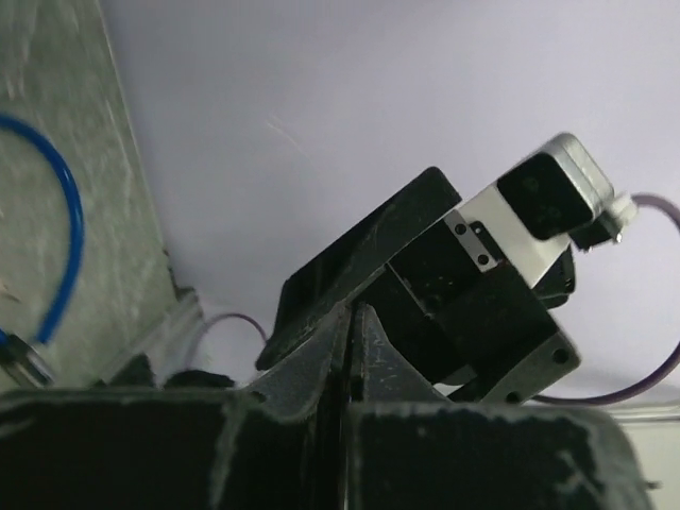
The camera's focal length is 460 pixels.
Which one is deeper in the image, the spot at pixel column 72, row 359 or the spot at pixel column 11, row 328?
=> The spot at pixel column 72, row 359
Now determine: the spot at pixel column 345, row 329 or the spot at pixel column 139, row 217, which is farther from the camera?
=> The spot at pixel column 139, row 217
Distance from camera to the spot at pixel column 622, row 89: does it exceed 28 cm? Answer yes or no.
=> Yes
At what distance from the camera does the spot at pixel column 304, row 130 appear? No need to be exact.
=> Approximately 70 cm
what depth is the spot at pixel column 254, row 149 at
No need to be exact.
=> Approximately 72 cm
Next, the distance between the spot at pixel column 254, row 149 and the spot at pixel column 622, row 89. No need to be exact.
=> Approximately 56 cm
